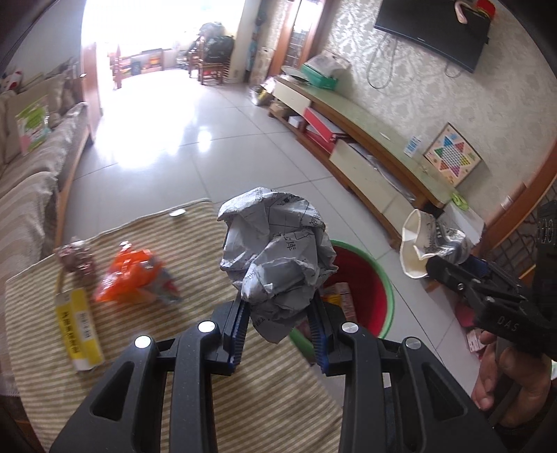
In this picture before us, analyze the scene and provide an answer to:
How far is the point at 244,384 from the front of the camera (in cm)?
21.8

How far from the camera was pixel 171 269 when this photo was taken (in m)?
0.287

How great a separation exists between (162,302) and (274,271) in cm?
24.9

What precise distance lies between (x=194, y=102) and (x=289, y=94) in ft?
3.281

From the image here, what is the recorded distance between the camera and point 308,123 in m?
1.360

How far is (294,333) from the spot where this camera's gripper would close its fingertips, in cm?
18.3

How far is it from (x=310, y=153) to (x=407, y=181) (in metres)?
0.763

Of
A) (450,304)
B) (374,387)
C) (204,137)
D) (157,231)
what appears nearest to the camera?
(374,387)

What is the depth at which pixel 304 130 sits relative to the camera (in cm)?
140.6

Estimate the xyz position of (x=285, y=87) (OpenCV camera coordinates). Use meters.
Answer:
(0.051, -1.128, 1.363)

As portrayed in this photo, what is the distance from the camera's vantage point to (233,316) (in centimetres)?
8.5

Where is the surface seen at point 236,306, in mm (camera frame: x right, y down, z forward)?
(-19, 32, 91)

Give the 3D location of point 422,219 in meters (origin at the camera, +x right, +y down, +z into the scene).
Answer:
(0.141, -0.015, 0.176)

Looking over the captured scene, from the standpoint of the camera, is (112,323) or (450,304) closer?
(112,323)

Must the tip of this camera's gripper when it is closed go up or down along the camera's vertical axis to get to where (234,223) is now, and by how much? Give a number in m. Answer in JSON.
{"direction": "up", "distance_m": 0.040}

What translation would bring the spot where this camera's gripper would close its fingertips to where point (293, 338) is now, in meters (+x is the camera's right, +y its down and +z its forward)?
(0.021, 0.111, 0.147)

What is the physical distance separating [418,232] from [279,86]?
1.718 m

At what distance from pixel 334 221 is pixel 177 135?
1213 mm

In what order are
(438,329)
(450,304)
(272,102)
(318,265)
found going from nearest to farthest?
(318,265) → (438,329) → (450,304) → (272,102)

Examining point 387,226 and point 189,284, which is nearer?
point 189,284

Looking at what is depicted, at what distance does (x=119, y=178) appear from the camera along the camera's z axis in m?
0.938

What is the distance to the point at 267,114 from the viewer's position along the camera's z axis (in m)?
1.743

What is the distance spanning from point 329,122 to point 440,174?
752mm

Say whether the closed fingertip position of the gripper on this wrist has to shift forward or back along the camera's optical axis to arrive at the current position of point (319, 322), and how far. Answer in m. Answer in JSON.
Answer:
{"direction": "back", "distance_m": 0.046}

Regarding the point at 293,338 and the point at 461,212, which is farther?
the point at 461,212

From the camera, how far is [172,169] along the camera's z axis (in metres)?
1.057

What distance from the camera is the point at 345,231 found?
1053 millimetres
